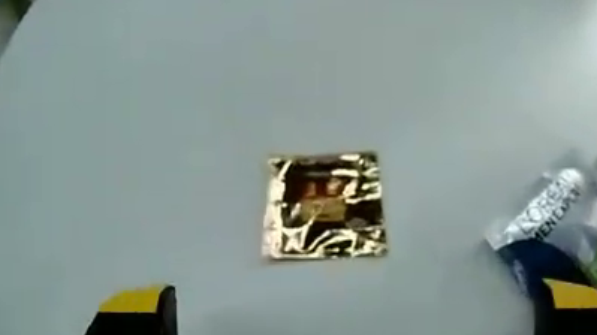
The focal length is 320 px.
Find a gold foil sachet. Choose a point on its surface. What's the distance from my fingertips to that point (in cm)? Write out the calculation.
Where the fingertips would meet: at (339, 275), depth ≈ 12.4 cm
Gold foil sachet: at (325, 205), depth ≈ 16.7 cm
Forward = object depth - fingertip depth = 16.7 - 12.4 = 4.3 cm
Right of the fingertips ≈ -0.8 cm
Down from the fingertips ≈ -2.2 cm
Straight-line distance = √(forward² + right² + down²) = √(4.3² + (-0.8)² + (-2.2)²) = 4.9 cm
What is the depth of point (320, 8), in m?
0.285
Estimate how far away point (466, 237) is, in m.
0.158
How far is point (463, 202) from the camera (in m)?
0.170
